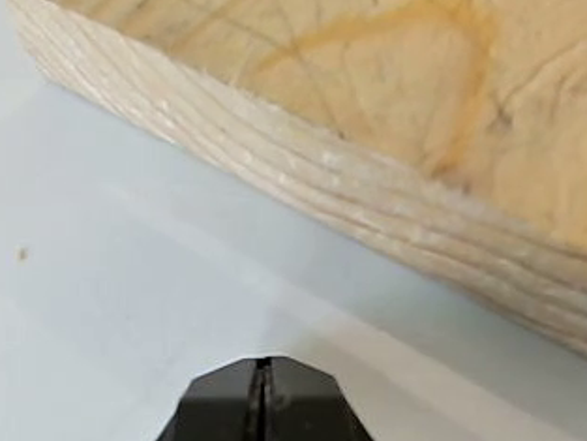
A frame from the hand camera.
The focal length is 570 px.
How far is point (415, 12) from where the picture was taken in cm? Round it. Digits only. 11
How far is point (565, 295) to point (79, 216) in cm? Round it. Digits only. 10
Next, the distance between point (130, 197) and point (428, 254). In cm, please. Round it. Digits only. 7
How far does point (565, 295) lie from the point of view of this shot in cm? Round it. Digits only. 9
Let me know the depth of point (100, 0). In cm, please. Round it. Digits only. 13
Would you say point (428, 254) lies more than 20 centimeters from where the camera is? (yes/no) No.
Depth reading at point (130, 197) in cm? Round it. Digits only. 13
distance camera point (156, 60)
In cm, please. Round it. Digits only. 12
